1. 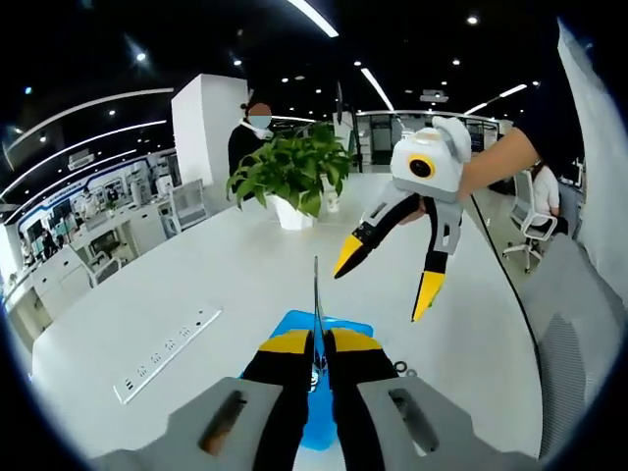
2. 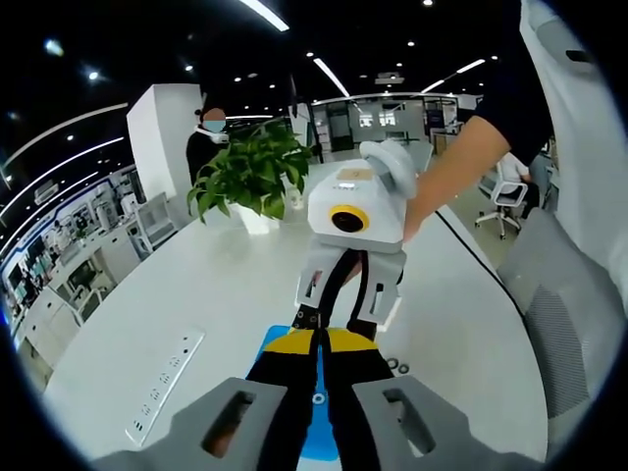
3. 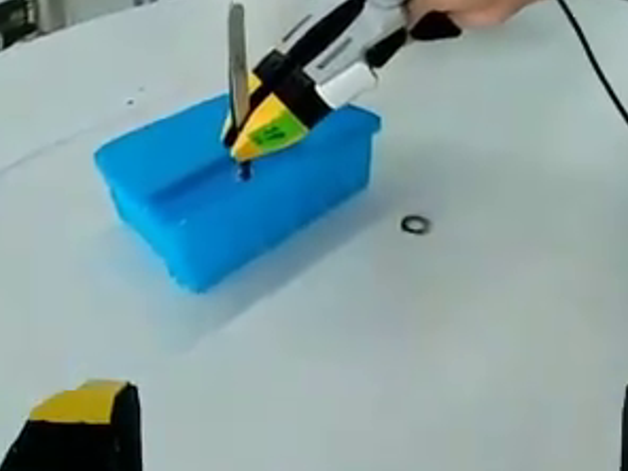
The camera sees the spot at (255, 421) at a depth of 0.19 metres.
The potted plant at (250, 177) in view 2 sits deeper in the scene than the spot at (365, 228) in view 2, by 0.37 metres.
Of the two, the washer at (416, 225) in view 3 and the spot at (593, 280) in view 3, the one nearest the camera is the spot at (593, 280) in view 3.
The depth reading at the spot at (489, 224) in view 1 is 2.18 metres.
